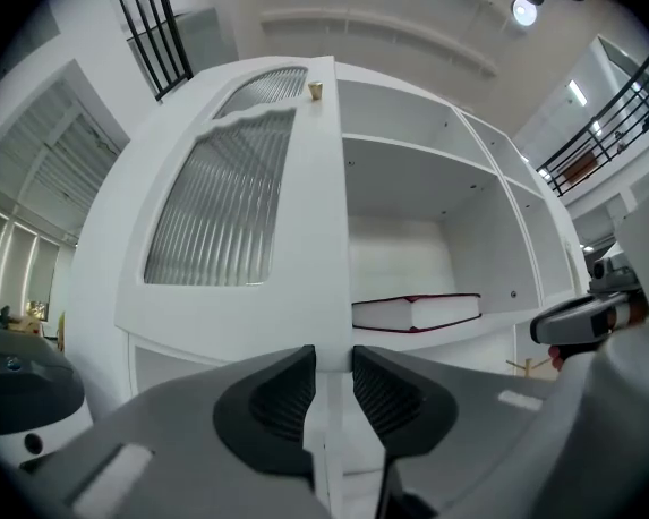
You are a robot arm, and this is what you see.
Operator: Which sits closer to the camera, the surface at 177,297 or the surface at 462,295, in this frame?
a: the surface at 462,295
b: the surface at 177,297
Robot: b
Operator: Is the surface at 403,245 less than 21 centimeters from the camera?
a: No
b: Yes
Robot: a
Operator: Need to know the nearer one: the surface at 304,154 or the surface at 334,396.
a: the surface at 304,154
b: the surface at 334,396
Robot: a
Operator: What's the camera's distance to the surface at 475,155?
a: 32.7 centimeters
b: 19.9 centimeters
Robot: a
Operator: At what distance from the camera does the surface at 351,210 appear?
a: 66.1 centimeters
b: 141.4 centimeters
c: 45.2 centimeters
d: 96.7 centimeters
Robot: c
